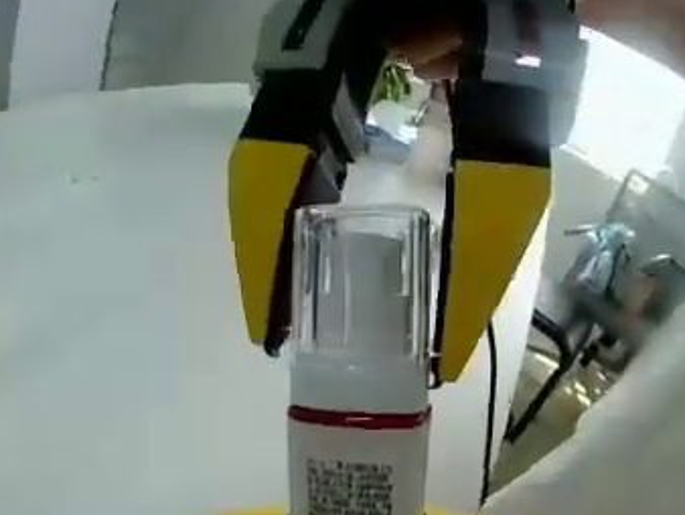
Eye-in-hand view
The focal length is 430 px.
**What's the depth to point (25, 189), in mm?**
I'd say 470 mm.

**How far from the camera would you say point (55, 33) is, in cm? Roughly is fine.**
Approximately 192 cm.

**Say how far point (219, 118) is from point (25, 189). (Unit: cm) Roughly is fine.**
About 54 cm.

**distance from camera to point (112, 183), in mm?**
It's about 535 mm away.

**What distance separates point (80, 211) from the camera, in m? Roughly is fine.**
Close to 0.45 m.

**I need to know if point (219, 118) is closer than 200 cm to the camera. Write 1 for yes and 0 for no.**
1

